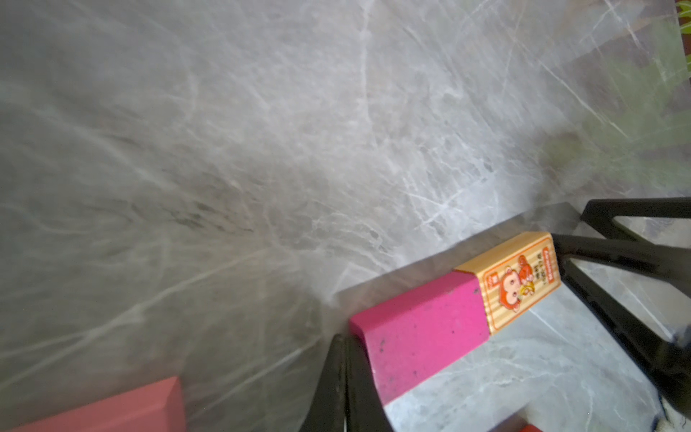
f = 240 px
Query: Looking at this photo, is the point at (90, 356) farther from the camera than the point at (602, 225)?
A. No B. Yes
Result: A
Query: Range to the point at (59, 332)?
A. 68 millimetres B. 253 millimetres C. 163 millimetres D. 105 millimetres
Result: A
Query: Need depth of the point at (168, 258) from the camera.
A. 79 millimetres B. 38 millimetres C. 18 millimetres D. 162 millimetres
Result: A
Query: How far into the scene is the point at (221, 153), counting from the camera?
A. 86 millimetres B. 42 millimetres
Result: A
